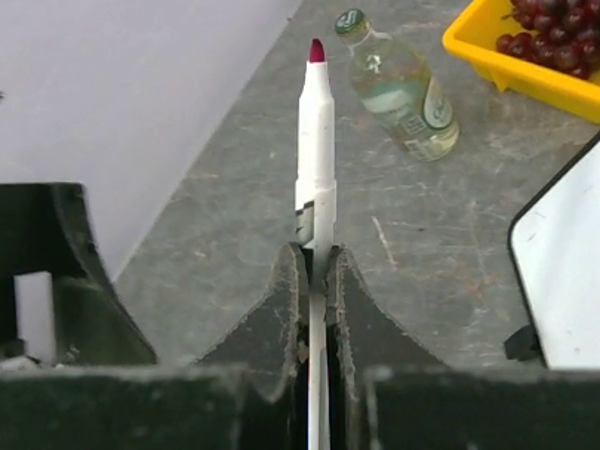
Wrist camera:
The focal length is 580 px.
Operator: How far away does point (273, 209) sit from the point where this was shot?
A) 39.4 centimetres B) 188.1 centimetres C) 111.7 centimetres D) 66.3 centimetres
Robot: D
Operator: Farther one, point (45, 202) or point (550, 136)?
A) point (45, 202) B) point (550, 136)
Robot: B
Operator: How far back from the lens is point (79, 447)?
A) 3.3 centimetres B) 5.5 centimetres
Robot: A
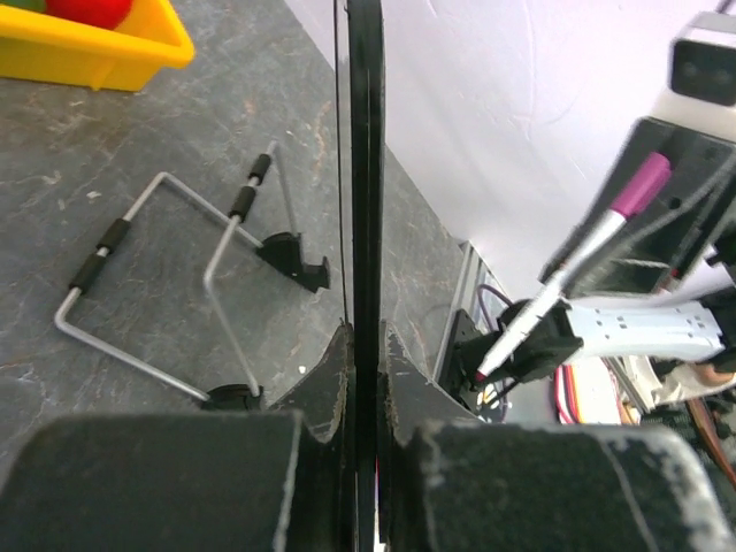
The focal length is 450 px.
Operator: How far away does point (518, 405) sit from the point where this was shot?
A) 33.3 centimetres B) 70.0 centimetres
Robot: B
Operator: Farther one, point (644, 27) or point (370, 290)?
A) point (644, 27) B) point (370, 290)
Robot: A
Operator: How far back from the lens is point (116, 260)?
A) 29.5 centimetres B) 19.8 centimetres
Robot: A
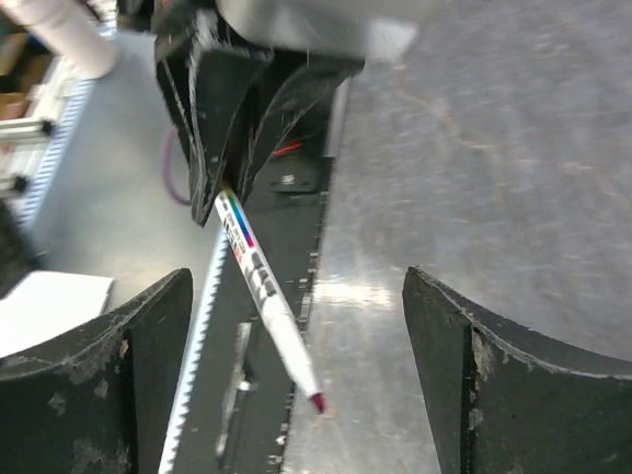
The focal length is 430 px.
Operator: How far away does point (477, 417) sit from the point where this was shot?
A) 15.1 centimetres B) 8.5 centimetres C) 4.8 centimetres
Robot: B
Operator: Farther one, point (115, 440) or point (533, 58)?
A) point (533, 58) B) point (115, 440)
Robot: A
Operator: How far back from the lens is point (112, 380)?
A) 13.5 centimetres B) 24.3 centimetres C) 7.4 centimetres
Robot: C
